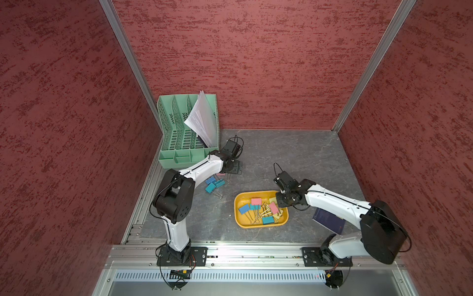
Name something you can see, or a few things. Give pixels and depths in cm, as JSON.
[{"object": "white paper stack", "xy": [202, 117], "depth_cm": 95.0}, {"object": "green plastic file organizer", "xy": [180, 143], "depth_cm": 113.4}]
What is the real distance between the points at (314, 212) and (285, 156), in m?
0.361
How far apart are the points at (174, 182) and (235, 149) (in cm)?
31.5
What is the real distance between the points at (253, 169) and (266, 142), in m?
0.224
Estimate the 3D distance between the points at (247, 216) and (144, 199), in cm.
55.3
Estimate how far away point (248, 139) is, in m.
1.187
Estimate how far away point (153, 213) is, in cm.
87.4
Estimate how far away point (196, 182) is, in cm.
53.8
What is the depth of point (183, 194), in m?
0.486
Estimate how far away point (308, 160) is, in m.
1.080
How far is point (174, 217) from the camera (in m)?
0.488
